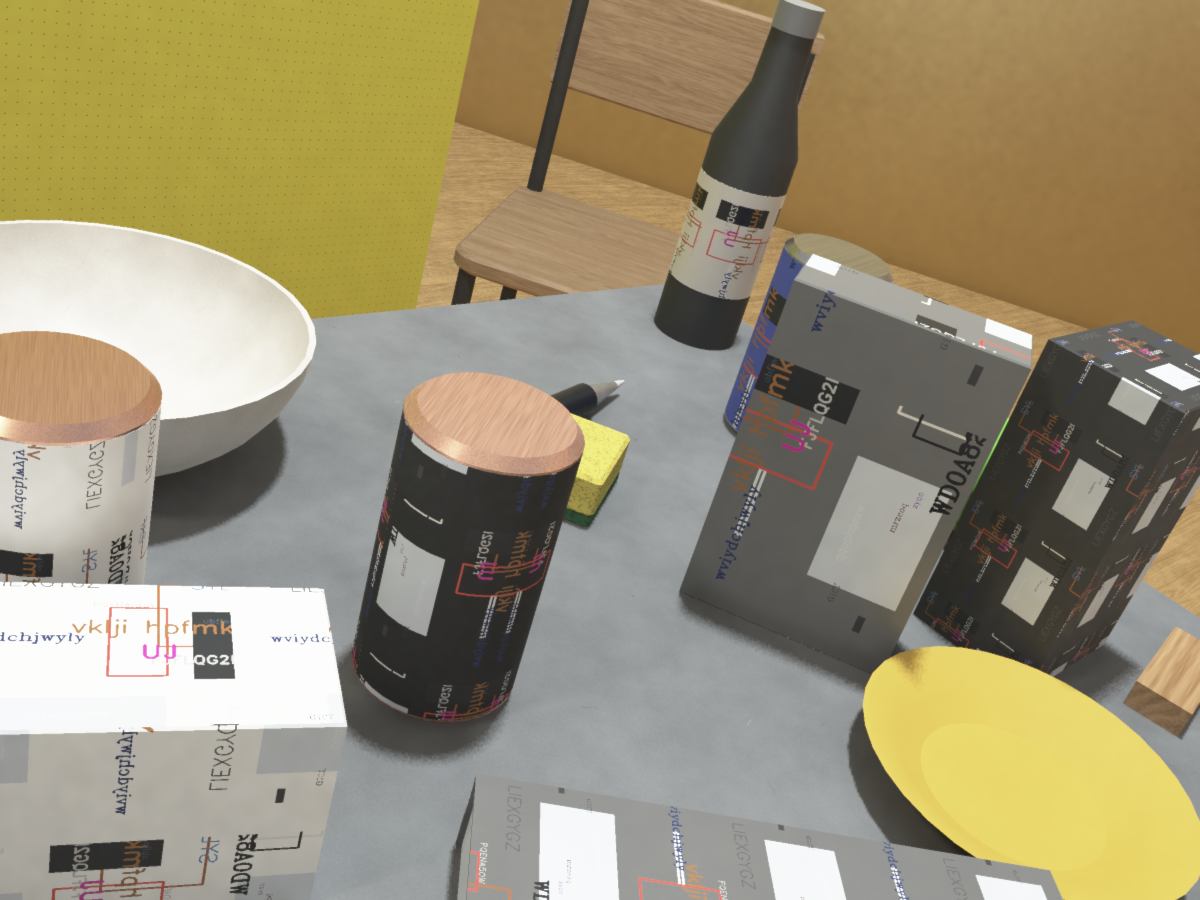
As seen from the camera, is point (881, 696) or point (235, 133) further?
point (235, 133)

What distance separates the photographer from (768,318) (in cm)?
70.6

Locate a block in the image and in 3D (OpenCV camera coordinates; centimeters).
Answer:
(1169,683), at (28.2, 11.6, 59.8)

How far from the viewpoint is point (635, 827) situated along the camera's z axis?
0.397 m

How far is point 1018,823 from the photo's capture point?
0.495 m

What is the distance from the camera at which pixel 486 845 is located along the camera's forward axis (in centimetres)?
37.5

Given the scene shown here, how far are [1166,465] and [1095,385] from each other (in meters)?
0.047

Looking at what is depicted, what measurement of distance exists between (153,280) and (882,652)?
0.412m

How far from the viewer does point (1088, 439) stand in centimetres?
53.6

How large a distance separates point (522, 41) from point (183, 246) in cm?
343.1

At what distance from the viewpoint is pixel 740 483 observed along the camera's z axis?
54.6 cm

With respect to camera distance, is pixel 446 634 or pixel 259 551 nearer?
pixel 446 634

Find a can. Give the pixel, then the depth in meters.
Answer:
[463, 544], 0.416 meters

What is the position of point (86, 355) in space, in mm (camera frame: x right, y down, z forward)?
(-166, -30, 389)

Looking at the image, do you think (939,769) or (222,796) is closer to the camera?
(222,796)

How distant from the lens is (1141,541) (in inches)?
22.58

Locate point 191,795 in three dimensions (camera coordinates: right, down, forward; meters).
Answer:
(-0.115, 0.097, 0.339)

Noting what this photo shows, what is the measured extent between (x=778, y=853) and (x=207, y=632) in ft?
0.655

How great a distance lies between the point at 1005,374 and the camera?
48.8cm
